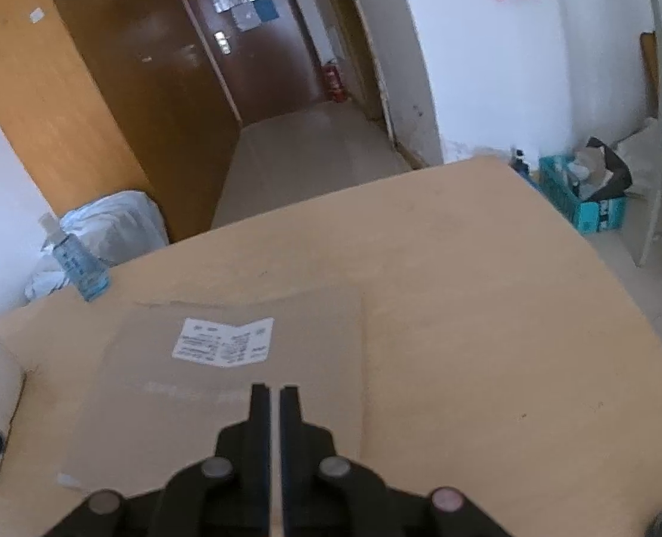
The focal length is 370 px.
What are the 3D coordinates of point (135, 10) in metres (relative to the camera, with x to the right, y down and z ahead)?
(-1.121, -1.685, 1.631)

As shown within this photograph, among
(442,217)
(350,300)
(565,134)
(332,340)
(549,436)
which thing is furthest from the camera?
(565,134)

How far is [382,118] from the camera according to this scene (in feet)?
8.821

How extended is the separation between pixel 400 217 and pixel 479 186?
98 mm

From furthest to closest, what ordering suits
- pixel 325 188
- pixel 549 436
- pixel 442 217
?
1. pixel 325 188
2. pixel 442 217
3. pixel 549 436

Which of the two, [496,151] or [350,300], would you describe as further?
[496,151]

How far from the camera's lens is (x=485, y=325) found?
22.8 centimetres

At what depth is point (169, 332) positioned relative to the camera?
30.3 centimetres

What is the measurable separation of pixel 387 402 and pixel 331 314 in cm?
8.7

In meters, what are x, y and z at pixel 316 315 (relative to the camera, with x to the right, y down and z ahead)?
(-0.011, 0.035, 0.273)

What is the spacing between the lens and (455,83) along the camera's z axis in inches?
49.29

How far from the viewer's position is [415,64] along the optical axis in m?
1.309

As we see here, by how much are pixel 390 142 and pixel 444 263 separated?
227.1cm

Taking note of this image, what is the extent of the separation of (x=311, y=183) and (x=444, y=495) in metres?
2.207

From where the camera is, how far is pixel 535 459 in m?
0.152

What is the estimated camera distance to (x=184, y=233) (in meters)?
1.719

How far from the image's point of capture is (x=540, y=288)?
0.238 m

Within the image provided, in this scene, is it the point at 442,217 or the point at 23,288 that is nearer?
the point at 442,217

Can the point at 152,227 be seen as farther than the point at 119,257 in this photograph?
Yes

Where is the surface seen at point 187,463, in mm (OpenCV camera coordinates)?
(-89, 125, 196)

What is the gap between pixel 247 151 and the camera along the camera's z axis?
119.34 inches

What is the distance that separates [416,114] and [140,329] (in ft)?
5.243

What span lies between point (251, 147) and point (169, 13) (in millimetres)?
1451
